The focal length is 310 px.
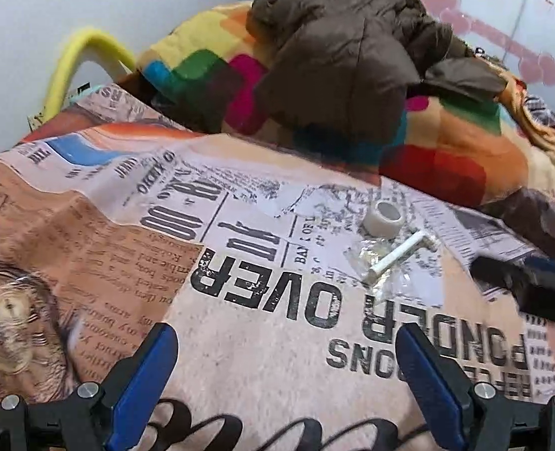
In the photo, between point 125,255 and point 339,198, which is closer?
point 125,255

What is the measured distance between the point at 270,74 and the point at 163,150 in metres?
0.169

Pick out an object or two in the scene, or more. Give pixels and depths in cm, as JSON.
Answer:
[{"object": "newsprint blanket", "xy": [286, 323], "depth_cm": 21.7}]

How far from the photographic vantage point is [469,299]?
0.251m

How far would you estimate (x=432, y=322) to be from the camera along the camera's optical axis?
9.06 inches

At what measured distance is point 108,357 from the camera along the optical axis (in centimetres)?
17.6

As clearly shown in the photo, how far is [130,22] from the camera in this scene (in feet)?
3.318

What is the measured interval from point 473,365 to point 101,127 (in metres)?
0.518

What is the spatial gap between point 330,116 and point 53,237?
1.087 feet

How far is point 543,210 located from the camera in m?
0.360

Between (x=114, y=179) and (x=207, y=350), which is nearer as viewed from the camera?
(x=207, y=350)

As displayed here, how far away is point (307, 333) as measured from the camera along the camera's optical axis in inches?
8.39

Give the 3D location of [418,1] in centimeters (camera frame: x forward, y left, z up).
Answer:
(45.9, -28.3, 47.1)

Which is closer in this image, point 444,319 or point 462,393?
point 462,393

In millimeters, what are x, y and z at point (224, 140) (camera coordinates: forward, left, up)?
(386, 68, 111)

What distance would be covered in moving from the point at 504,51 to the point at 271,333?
88.12 inches

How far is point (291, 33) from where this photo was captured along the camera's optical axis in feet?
1.435

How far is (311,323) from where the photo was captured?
0.219 m
